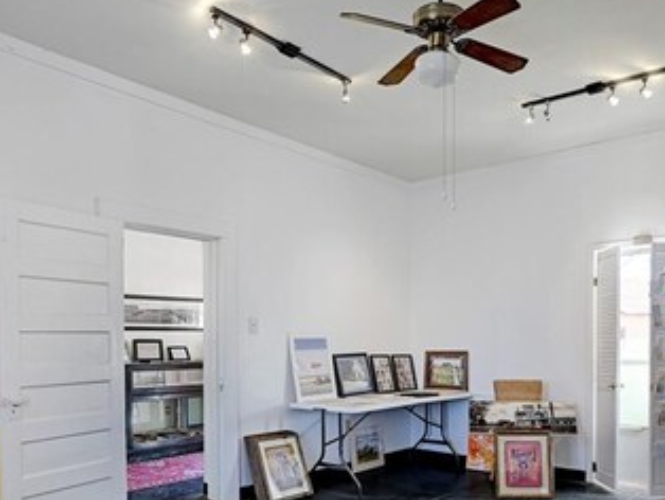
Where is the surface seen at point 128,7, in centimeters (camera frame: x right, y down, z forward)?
(-109, -129, 373)

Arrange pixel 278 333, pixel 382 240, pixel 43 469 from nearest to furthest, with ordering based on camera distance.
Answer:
pixel 43 469
pixel 278 333
pixel 382 240

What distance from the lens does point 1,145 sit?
13.3 feet

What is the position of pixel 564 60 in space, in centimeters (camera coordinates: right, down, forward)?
(153, -121, 412)

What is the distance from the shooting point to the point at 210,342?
5.08 meters

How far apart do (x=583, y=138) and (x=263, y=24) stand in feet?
10.5

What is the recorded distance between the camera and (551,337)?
5779mm

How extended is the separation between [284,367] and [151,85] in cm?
251

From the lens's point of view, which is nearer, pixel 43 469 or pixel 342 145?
pixel 43 469

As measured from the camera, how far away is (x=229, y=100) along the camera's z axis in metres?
4.98

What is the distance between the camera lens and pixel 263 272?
5.51 meters

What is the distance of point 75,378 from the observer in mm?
3989

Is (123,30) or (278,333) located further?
(278,333)

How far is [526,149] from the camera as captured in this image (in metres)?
5.93

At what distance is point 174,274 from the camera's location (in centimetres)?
788

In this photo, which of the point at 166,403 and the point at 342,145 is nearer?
the point at 342,145

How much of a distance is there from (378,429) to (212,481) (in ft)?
6.38

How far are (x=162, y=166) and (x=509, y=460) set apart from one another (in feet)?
12.0

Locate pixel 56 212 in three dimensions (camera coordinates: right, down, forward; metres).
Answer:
(-1.66, -0.19, 4.00)

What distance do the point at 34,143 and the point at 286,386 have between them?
2744 millimetres

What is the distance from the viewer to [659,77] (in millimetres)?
4272

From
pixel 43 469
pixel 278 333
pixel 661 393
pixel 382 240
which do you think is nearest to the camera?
pixel 43 469

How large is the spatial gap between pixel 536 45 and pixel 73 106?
3.02m
